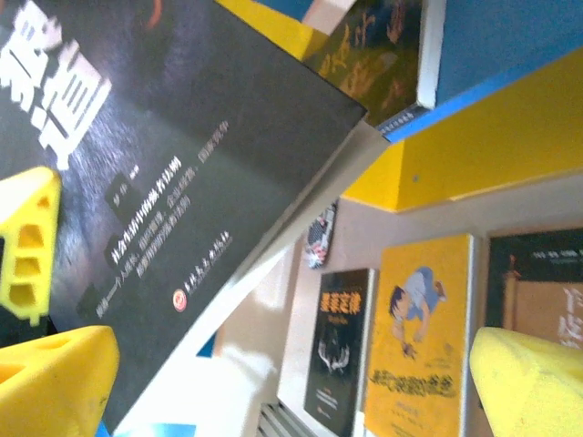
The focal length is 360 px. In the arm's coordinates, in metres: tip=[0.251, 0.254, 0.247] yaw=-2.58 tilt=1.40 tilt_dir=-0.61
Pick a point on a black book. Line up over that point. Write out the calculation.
Black book: pixel (187, 136)
Where the gripper would land: right of the image
Error right in the image ≈ 0.001 m
Error up in the image ≈ 0.064 m
Image right, in the arm's axes = (cos(yaw), sin(yaw)) = (cos(-2.58), sin(-2.58)) = (-0.846, -0.533)
Image up, in the arm's axes = (-sin(yaw), cos(yaw)) = (0.533, -0.846)
Move = error right × image right + error up × image up = 0.001 × (-0.846, -0.533) + 0.064 × (0.533, -0.846) = (0.033, -0.055) m
Target = tip + move = (0.251, 0.254) + (0.033, -0.055) = (0.284, 0.199) m
Length of the move = √(0.033² + (-0.055)²) = 0.064 m
Lined up before moving (within 0.02 m)? 0.064 ≥ 0.02, so no
